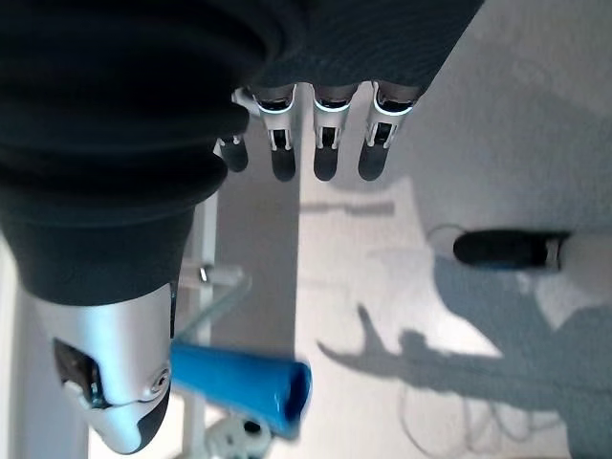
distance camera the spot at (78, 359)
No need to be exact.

11 cm

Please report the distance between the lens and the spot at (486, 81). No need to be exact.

53 cm

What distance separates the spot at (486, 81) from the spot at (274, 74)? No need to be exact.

62 cm

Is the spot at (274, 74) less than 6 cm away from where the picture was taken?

No

